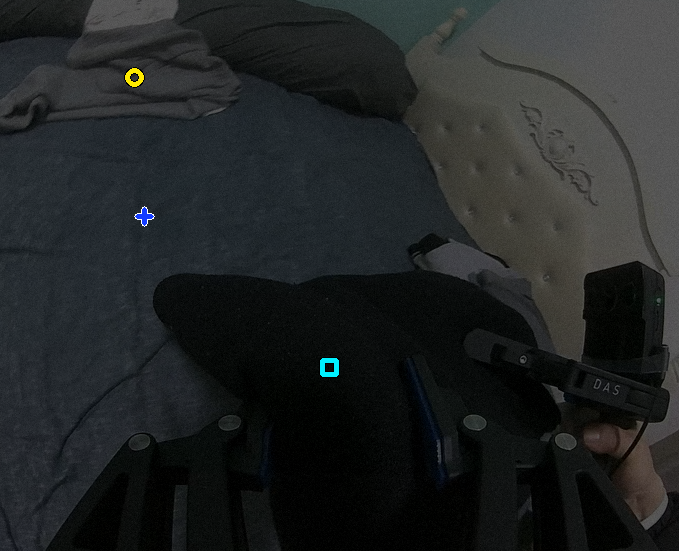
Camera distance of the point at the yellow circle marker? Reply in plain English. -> As far as I can tell, the point at the yellow circle marker is 16.6in from the camera.
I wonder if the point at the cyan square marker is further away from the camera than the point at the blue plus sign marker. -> No
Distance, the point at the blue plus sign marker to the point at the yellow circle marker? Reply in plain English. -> Taking depth into account, the point at the blue plus sign marker and the point at the yellow circle marker are 13.3in apart.
